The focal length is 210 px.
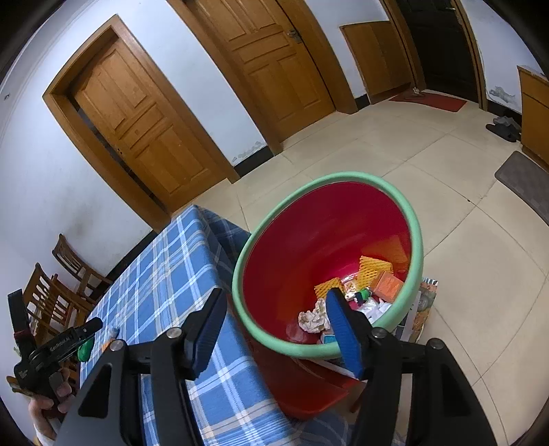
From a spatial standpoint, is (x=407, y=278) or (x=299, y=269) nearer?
(x=407, y=278)

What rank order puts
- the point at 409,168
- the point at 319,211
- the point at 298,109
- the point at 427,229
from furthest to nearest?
the point at 298,109
the point at 409,168
the point at 427,229
the point at 319,211

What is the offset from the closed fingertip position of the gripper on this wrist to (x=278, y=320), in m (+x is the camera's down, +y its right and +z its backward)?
(0.093, 0.004, -0.186)

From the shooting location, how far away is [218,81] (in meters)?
1.237

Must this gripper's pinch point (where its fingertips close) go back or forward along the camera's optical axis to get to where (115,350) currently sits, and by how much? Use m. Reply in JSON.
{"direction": "back", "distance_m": 0.075}

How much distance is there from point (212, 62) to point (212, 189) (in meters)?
1.200

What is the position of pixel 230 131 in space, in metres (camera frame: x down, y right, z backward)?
(-0.874, -0.363, -1.531)

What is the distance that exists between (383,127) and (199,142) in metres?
1.480

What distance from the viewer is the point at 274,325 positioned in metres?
0.293

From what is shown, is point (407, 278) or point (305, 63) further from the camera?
point (305, 63)

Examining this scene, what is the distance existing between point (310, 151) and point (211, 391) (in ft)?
5.415

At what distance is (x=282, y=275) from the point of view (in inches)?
14.64

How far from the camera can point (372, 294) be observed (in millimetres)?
380

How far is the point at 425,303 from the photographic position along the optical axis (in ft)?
1.090

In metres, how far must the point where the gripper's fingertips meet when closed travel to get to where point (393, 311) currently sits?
0.110

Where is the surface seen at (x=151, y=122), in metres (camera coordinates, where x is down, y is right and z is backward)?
(-1.044, -1.122, -1.447)

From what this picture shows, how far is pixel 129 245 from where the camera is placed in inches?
72.07

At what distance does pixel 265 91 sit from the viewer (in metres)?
1.576

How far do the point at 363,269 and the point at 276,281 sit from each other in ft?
0.630

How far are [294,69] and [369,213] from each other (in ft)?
6.511

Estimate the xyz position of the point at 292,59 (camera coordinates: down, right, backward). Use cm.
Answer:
(-168.9, 16.5, -144.1)

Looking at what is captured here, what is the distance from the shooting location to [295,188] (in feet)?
4.284

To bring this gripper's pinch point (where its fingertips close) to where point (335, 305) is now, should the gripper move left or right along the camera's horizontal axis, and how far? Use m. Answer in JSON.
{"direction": "right", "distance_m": 0.028}

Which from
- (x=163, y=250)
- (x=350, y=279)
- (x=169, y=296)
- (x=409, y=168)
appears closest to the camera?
(x=169, y=296)

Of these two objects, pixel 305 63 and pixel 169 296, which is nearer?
pixel 169 296

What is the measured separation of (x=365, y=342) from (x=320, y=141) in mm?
1748

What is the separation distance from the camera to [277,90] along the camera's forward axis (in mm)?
1608
